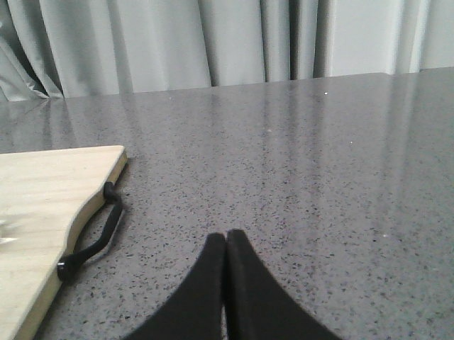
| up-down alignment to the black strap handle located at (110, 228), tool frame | 2.6 inches down |
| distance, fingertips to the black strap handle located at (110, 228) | 6.5 inches |
